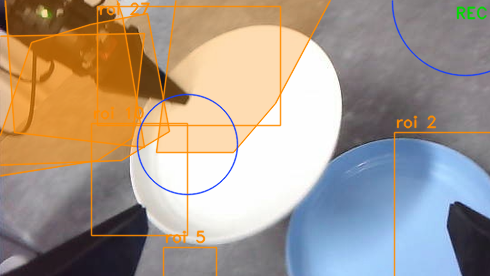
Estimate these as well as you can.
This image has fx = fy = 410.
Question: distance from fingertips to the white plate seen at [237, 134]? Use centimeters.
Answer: Around 25 cm, I'd say.

